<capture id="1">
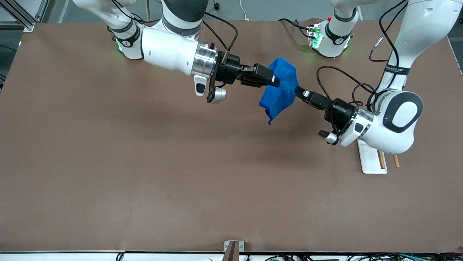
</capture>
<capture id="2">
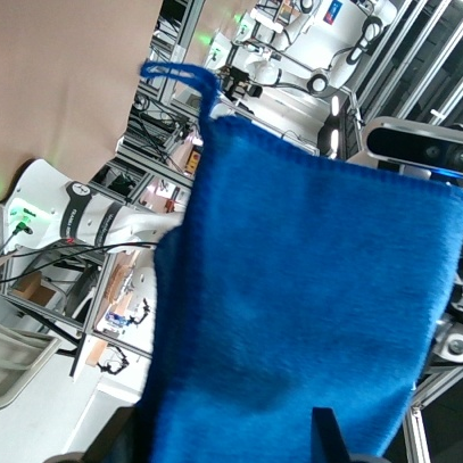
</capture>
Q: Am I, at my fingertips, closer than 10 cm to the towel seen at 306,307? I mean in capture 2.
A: yes
